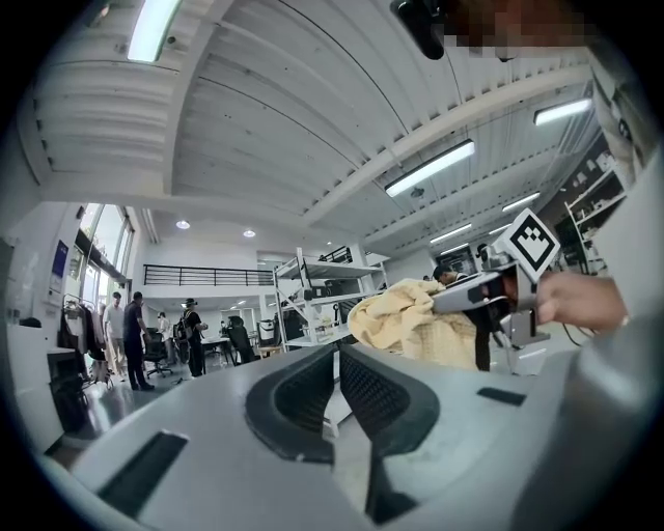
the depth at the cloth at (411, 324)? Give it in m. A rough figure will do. 0.2
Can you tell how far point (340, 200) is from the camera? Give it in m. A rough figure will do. 2.1
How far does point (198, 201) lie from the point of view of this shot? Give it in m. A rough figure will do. 1.4
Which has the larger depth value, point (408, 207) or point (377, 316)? point (408, 207)
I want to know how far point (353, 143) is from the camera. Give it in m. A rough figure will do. 1.4
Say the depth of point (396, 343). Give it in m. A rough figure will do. 0.2
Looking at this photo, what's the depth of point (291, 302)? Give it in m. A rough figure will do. 1.7
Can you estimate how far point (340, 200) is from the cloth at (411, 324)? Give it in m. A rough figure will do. 2.2
